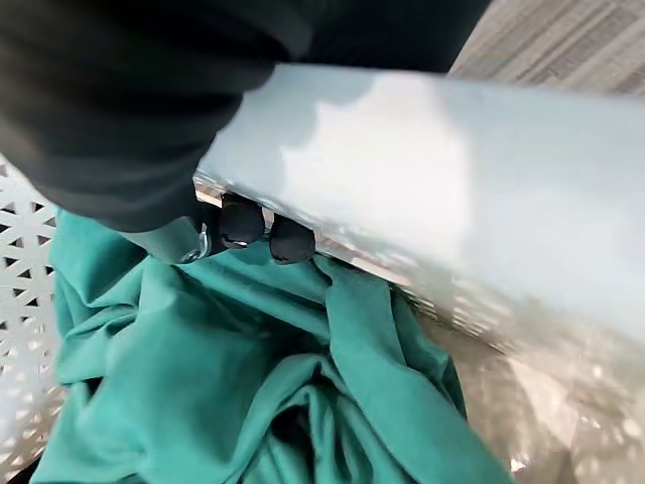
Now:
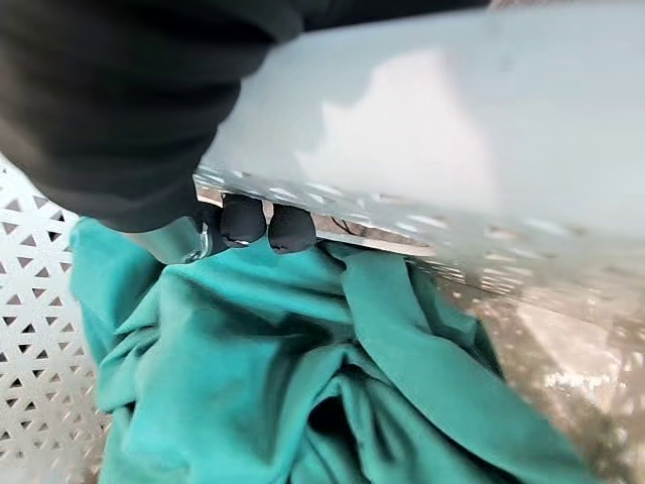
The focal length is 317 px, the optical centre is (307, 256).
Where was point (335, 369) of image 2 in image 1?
moved
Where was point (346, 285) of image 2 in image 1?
moved
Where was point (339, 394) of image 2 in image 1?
moved
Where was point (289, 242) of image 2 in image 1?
moved
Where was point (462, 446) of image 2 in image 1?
moved
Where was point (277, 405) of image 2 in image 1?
moved
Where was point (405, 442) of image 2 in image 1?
moved
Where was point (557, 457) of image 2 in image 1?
out of view
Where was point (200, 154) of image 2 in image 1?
on the gripper
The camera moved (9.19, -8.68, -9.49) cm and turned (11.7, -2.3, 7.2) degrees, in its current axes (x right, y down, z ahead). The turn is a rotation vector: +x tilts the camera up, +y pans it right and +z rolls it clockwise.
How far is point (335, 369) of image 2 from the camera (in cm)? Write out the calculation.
Match in image 1: it moved, so can't triangulate
Depth by eye: about 10.4 cm
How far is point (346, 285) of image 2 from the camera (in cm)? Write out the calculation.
Match in image 1: it moved, so can't triangulate
Depth by eye: about 11.3 cm
